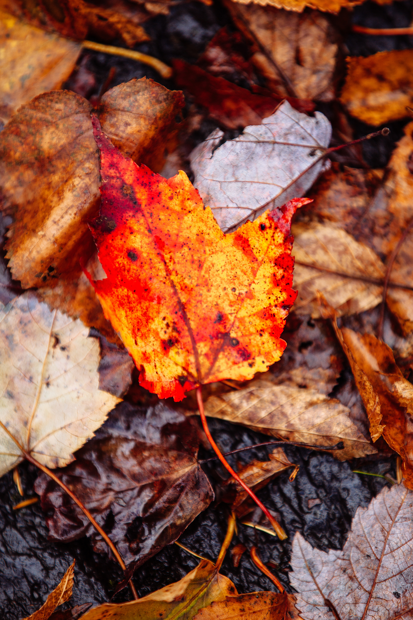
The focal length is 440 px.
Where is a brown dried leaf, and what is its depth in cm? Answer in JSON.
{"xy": [292, 416], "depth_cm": 11.2}
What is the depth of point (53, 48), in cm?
12.4
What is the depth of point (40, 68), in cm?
12.3
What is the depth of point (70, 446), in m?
0.11
